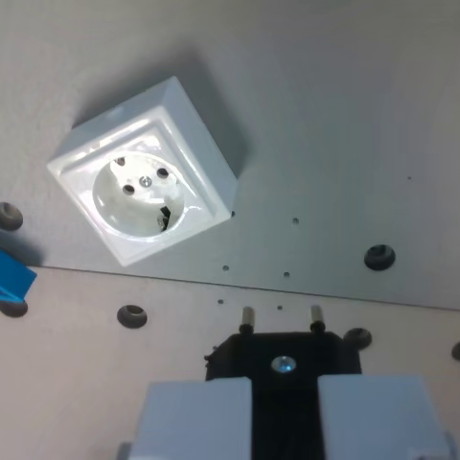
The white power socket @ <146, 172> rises 5.0 cm from the tabletop.
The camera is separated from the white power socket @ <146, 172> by 27.4 cm.
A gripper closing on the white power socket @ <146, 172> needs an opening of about 7.1 cm.
